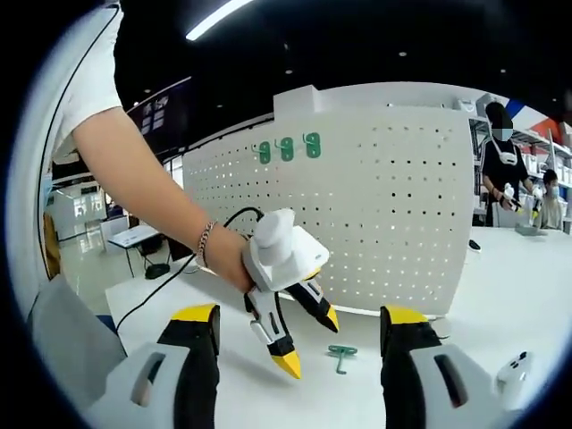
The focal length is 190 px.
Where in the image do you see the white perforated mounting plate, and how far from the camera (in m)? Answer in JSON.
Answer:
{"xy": [357, 206], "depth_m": 0.293}

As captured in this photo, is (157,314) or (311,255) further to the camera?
(157,314)

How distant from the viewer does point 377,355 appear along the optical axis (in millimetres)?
216

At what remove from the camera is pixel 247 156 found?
37.6 centimetres

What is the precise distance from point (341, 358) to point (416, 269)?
0.612 feet

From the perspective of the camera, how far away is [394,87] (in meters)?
1.980

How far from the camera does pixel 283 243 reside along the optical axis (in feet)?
0.543

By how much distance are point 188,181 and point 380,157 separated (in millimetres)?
524

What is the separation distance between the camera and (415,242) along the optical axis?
0.848 feet

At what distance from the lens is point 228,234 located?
0.216 metres

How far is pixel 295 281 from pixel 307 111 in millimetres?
2964

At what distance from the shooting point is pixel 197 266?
1.887 ft

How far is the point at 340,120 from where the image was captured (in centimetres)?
27.3

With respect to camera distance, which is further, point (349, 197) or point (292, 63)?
point (292, 63)

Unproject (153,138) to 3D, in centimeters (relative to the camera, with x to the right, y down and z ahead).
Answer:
(-63.3, -36.1, 60.0)

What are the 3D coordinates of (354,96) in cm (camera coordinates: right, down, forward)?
(87.9, -185.9, 233.2)

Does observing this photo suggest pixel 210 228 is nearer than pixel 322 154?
Yes

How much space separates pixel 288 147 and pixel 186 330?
321 millimetres
